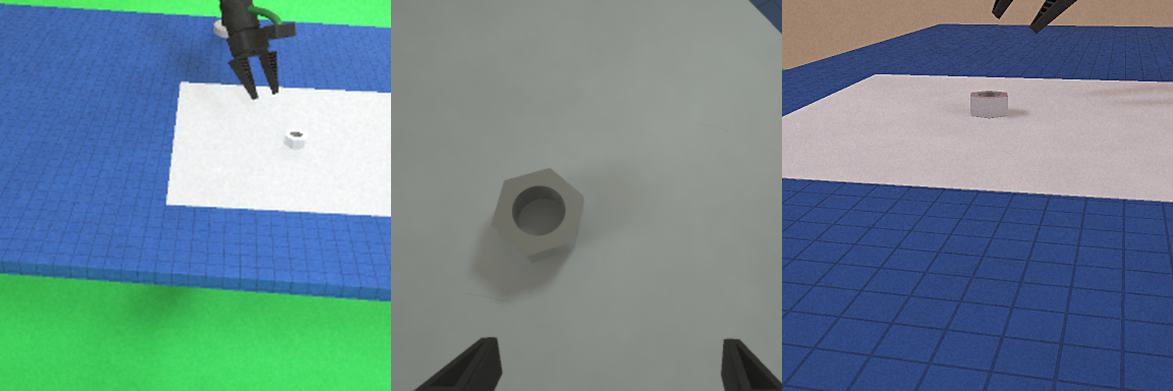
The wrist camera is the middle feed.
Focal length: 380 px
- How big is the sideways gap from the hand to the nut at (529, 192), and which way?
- 4.9 cm to the left
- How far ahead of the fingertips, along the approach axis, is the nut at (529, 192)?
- about 9.5 cm
